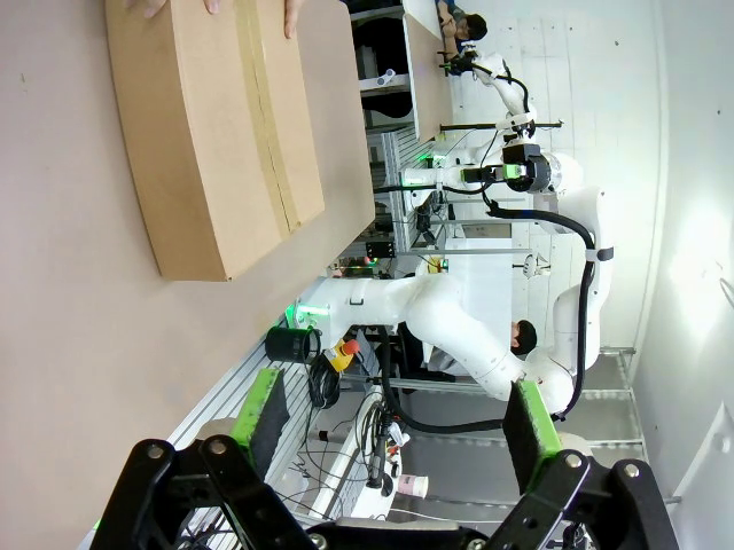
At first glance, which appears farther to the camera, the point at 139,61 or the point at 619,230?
the point at 619,230

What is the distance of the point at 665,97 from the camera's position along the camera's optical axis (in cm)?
244.5

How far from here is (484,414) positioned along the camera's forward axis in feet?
11.04

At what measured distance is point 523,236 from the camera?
338.7cm

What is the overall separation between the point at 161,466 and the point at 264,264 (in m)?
0.58

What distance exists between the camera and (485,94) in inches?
117.60

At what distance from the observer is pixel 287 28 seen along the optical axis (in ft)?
1.57

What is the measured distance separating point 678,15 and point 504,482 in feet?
12.11

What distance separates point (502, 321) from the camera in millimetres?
2029

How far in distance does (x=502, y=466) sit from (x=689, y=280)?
1970 mm

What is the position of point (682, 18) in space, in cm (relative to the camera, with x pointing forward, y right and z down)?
(186.3, 220.7, -184.0)

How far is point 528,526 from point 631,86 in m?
3.54

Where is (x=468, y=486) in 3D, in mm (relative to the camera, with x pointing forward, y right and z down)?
(2754, 739, 1511)

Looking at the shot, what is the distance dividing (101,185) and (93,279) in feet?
0.32

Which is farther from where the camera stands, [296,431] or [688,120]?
[688,120]

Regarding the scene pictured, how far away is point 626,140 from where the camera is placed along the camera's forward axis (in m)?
2.72

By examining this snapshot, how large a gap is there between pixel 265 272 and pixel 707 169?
9.303 feet

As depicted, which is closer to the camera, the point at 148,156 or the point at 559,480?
the point at 559,480

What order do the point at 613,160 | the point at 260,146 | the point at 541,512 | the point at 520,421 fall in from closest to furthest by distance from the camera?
1. the point at 541,512
2. the point at 520,421
3. the point at 260,146
4. the point at 613,160

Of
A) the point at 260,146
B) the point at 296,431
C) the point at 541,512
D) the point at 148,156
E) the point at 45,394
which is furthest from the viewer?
the point at 296,431

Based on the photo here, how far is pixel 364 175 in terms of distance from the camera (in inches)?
40.88

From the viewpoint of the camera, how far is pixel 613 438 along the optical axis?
2831mm

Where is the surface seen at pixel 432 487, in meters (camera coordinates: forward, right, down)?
(2.791, 0.478, 1.521)
